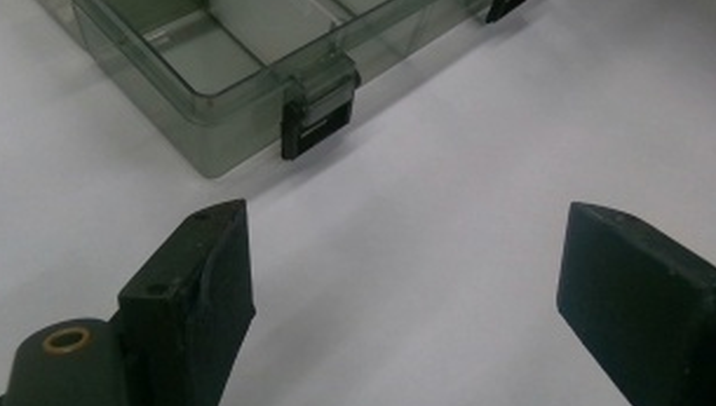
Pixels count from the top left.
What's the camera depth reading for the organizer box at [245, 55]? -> 188 millimetres.
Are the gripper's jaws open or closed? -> Open
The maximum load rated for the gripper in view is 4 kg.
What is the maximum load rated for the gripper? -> The gripper is rated for a maximum load of 4 kg.
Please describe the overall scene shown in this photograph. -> Two dark gripper jaws extend into the view from the lower left and lower right, above a plain, pale surface. Beyond them, towards the upper left, lies part of a translucent, grey-green plastic box with internal dividers and black latches. The surface between the jaws is empty.
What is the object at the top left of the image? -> A transparent compartment box
